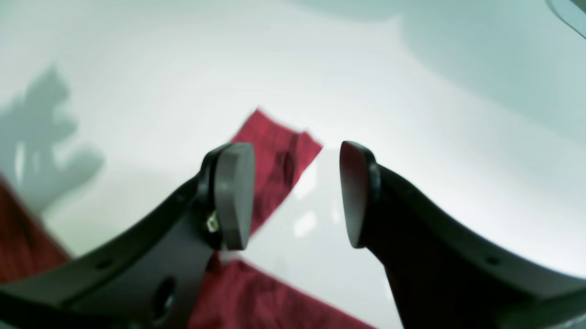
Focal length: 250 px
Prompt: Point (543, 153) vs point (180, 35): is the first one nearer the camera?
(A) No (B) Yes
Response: (B) Yes

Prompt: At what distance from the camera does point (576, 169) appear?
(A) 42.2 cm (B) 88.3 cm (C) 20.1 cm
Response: (C) 20.1 cm

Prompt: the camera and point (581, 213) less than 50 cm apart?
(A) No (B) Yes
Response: (B) Yes

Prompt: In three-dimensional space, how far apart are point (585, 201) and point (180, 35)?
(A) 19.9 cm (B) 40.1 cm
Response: (B) 40.1 cm

